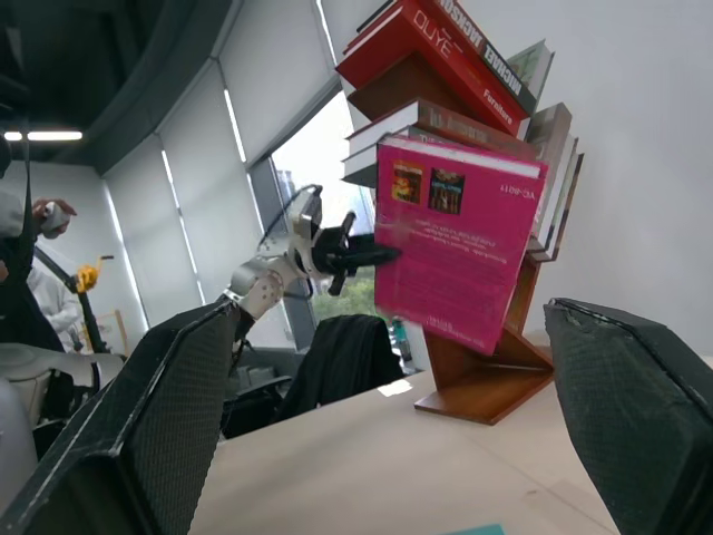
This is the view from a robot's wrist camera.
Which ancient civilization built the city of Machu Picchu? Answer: Machu Picchu was built by the Inca civilization.
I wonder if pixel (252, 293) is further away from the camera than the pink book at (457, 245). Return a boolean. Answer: true
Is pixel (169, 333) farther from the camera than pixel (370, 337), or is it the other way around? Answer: pixel (370, 337)
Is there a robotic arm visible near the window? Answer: Yes, a robotic arm is visible near the window.
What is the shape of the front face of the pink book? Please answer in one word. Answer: Rectangular
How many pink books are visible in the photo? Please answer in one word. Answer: One
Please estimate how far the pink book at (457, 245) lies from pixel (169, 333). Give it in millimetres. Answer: 411 millimeters
